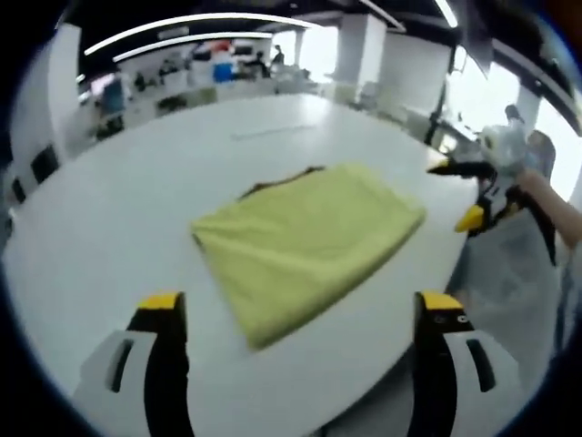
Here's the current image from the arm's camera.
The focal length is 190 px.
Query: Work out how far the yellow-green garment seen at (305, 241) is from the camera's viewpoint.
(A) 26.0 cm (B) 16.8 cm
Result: A
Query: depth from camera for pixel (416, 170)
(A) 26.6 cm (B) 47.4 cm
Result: B
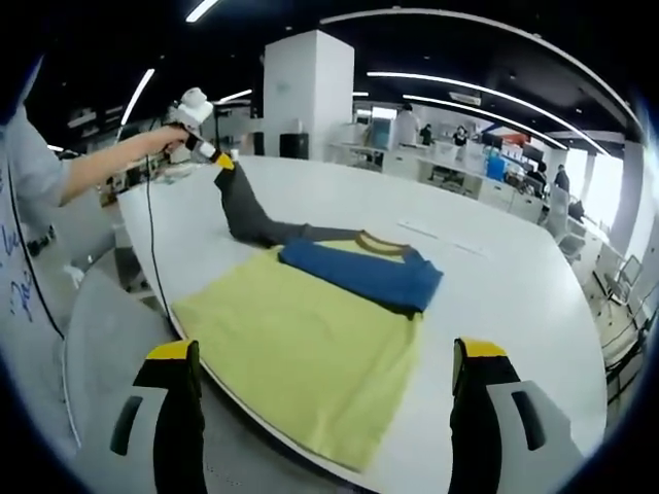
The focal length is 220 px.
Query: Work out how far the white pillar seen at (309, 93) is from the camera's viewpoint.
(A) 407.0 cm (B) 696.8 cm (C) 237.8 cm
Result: C
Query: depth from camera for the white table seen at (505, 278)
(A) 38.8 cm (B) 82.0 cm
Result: A
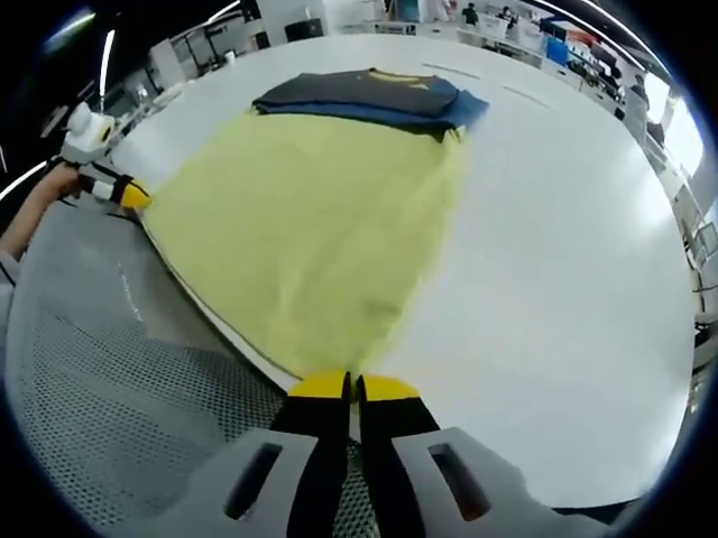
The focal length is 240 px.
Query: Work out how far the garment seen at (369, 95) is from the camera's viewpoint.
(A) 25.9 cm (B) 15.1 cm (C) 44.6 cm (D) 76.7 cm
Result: A
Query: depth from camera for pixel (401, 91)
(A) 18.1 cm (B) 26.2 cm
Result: B
